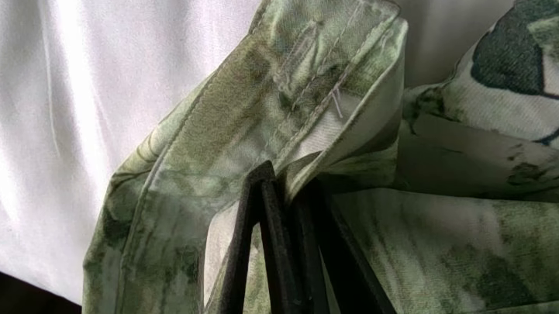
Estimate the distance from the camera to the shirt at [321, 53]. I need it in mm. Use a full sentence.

As far as I can tell, the shirt at [321, 53] is 124 mm from the camera.

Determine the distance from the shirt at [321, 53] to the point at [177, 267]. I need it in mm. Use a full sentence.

The point at [177, 267] lies at a distance from the shirt at [321, 53] of about 98 mm.

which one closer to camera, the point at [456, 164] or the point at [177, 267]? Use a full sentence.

Measured from the camera, the closer of the point at [456, 164] and the point at [177, 267] is the point at [456, 164].

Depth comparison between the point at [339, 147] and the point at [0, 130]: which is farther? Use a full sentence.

Of the two, the point at [339, 147] and the point at [0, 130], the farther is the point at [0, 130].

